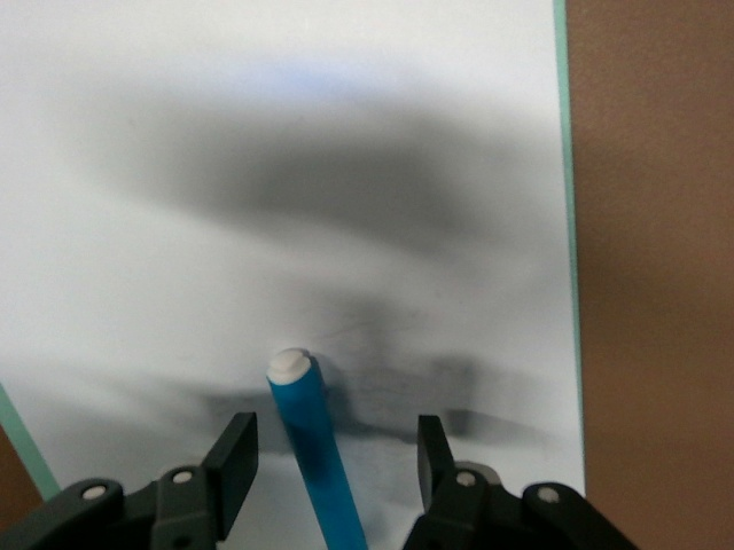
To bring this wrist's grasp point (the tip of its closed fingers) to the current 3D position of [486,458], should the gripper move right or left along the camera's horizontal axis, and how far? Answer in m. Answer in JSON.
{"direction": "right", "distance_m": 0.056}

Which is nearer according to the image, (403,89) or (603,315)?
(403,89)

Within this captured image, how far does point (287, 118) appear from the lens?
0.131 metres

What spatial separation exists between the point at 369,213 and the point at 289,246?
28mm

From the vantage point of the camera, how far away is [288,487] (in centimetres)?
17.8

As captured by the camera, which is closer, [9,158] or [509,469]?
[9,158]

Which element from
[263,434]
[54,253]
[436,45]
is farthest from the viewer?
[263,434]

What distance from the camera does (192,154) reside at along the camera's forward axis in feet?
0.444

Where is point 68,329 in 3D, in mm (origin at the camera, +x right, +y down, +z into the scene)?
(-108, 19, 157)

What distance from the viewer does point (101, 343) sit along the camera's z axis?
0.519 feet

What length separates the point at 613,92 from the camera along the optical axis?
0.421 feet

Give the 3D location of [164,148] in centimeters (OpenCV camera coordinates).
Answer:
(-6.3, -3.9, 13.5)

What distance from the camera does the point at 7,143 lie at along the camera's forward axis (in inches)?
5.34

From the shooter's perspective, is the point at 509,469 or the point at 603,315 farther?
the point at 509,469

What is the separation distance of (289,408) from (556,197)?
0.364 ft

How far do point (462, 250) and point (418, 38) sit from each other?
0.064m

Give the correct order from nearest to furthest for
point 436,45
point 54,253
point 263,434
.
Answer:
point 436,45 → point 54,253 → point 263,434

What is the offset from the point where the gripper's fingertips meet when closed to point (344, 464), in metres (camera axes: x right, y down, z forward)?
(0.001, 0.014, 0.010)

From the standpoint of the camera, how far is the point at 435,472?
120 millimetres

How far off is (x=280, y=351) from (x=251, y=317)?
16 millimetres

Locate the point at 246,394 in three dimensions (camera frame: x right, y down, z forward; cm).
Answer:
(-4.6, 4.4, 16.4)

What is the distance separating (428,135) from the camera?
13.2 cm

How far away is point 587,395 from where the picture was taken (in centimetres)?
16.2

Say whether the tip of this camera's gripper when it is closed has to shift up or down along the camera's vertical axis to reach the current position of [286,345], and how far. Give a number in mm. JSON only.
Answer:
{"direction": "up", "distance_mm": 36}

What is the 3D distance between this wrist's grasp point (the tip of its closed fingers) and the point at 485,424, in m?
0.054

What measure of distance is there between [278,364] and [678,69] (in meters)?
0.153

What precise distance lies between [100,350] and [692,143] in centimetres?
20.7
